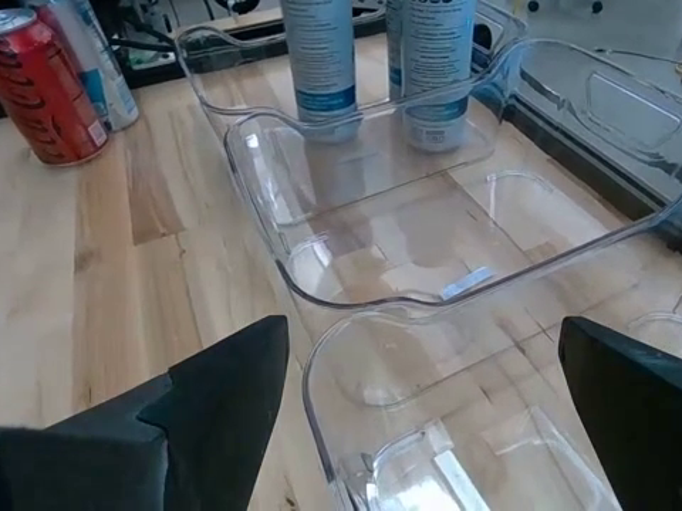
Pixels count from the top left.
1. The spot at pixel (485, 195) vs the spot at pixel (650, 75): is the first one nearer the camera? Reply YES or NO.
YES
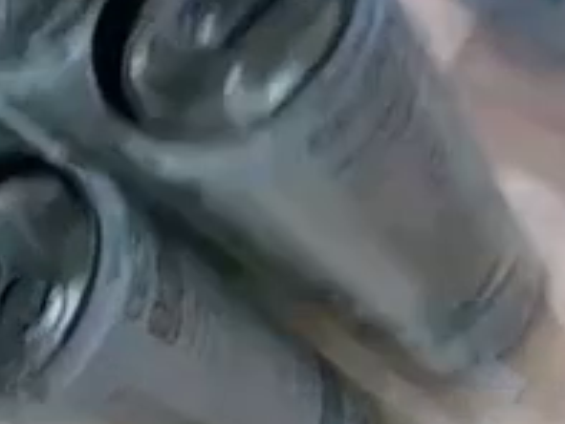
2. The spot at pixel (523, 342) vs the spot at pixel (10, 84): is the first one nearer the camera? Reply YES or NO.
NO
